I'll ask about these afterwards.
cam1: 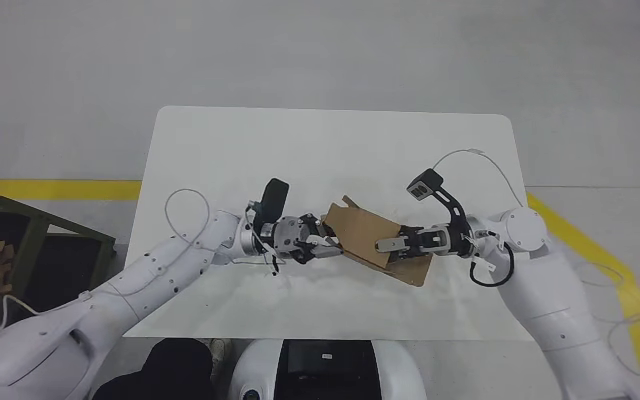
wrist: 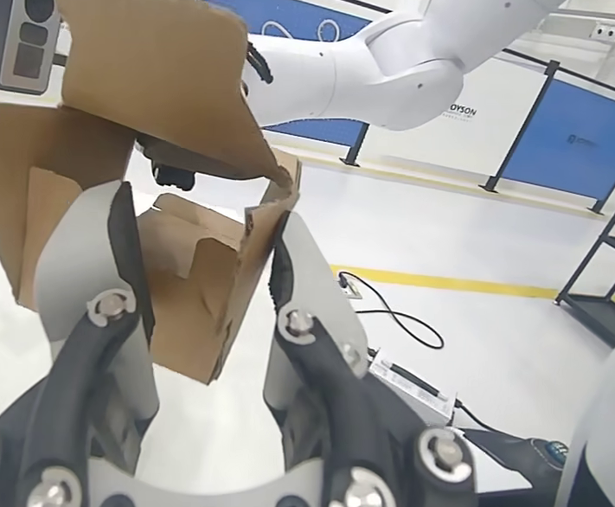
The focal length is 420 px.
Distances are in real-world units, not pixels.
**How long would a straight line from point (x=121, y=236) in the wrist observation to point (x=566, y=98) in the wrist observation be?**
440 cm.

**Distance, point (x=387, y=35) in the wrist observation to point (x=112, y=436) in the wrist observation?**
48 cm.

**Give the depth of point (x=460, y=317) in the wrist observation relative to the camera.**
193 cm.

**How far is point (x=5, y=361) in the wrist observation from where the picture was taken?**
28 cm.

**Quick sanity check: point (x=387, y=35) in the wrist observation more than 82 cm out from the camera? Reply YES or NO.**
NO.

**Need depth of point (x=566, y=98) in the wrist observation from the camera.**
372 cm.

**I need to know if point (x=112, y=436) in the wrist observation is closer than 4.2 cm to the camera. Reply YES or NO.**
NO.

